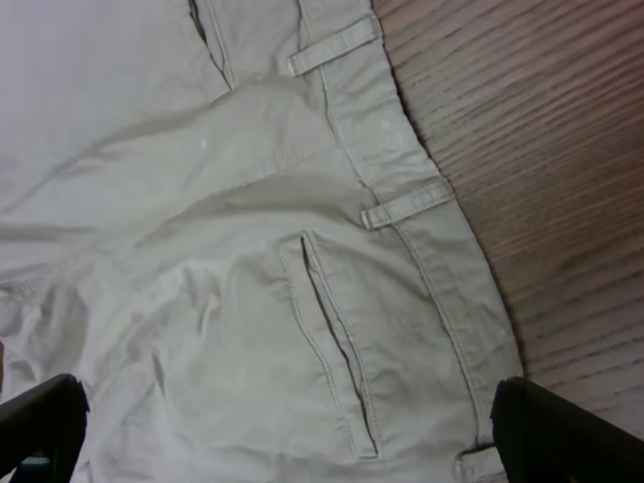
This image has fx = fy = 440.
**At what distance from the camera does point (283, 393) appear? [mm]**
It's about 295 millimetres away.

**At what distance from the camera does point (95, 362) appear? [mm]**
About 354 millimetres from the camera.

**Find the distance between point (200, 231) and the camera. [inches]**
11.9 inches from the camera.

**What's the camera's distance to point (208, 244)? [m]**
Roughly 0.301 metres.

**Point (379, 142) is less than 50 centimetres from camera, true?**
Yes.

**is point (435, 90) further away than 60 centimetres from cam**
No.

